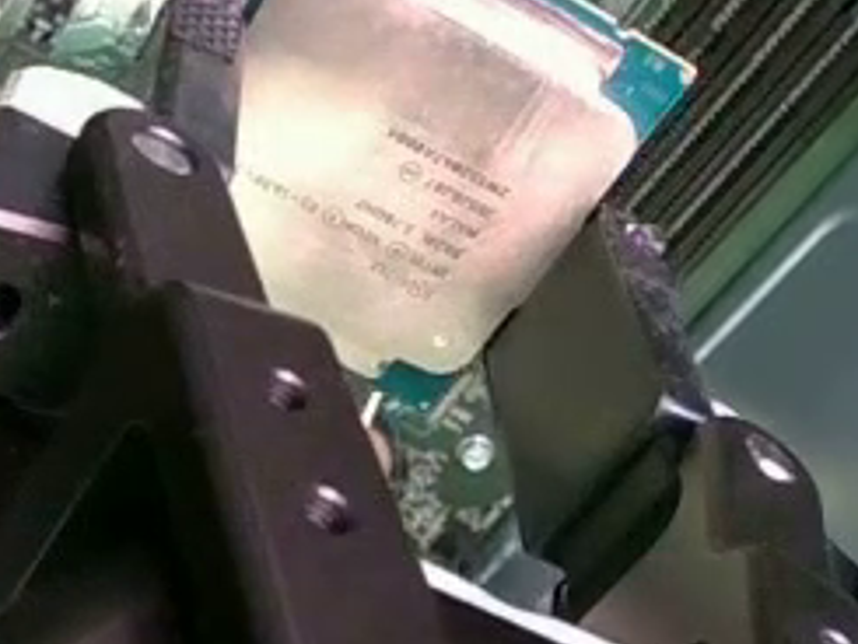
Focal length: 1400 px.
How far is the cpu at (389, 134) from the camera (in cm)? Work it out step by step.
Real size ≈ 4.2 cm
Opposite edges: (243, 45), (569, 244)
Apparent size = √((569 − 243)² + (244 − 45)²) = 382 px
Distance = focal length × real size / apparent size = 1400 × 4.2 / 382 = 15.4 cm
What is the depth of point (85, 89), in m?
0.126
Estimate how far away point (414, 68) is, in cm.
14.0
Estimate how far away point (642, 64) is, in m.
0.145
